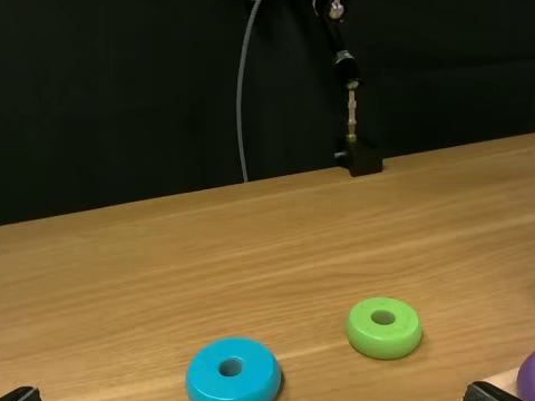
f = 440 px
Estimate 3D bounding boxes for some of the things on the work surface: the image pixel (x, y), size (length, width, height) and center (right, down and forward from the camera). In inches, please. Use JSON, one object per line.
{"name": "light green ring", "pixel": [397, 340], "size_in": [1.9, 1.8, 0.8], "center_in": [3.2, 3.7, 12.1]}

